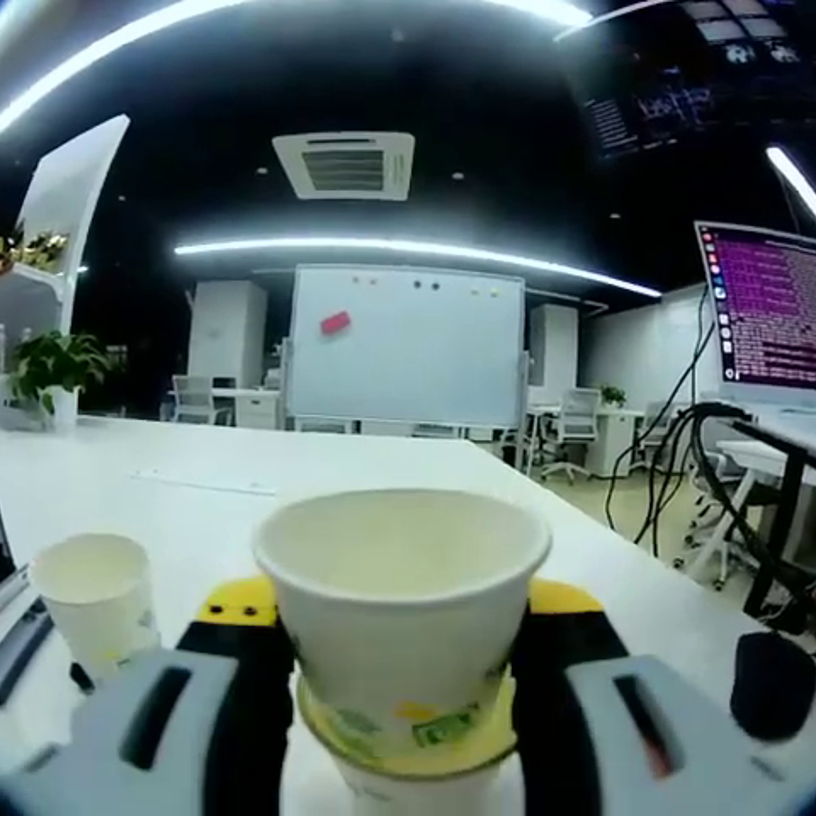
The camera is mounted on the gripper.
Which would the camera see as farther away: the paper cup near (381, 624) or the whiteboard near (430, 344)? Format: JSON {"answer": "whiteboard"}
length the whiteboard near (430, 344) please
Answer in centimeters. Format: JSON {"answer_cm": 88.7}
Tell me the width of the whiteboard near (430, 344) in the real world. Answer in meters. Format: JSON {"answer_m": 0.586}
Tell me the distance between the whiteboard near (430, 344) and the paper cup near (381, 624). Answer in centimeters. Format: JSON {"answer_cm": 129.5}
